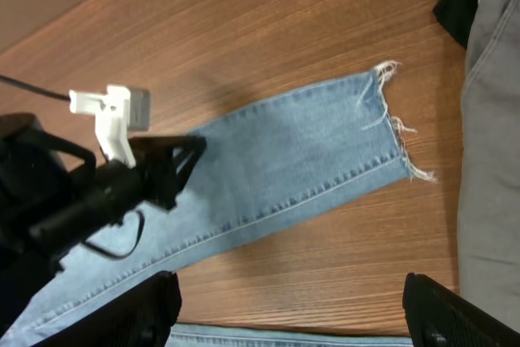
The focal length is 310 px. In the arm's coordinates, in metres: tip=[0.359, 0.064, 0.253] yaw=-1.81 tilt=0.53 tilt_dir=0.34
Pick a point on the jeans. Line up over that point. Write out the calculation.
Jeans: at (306, 150)
Where the gripper would land: (366, 206)
Error right in the picture ≈ -0.068 m
Error up in the picture ≈ 0.064 m
Picture right, in the arm's axes = (cos(yaw), sin(yaw)) = (cos(-1.81), sin(-1.81)) = (-0.237, -0.972)
Picture up, in the arm's axes = (-sin(yaw), cos(yaw)) = (0.972, -0.237)
Move = error right · picture right + error up · picture up = -0.068 · (-0.237, -0.972) + 0.064 · (0.972, -0.237) = (0.078, 0.051) m
Goal = tip + move = (0.359, 0.064) + (0.078, 0.051) = (0.437, 0.115) m
Length of the move = √(0.078² + 0.051²) = 0.093 m
Lined up before moving (within 0.02 m)? 0.093 ≥ 0.02, so no
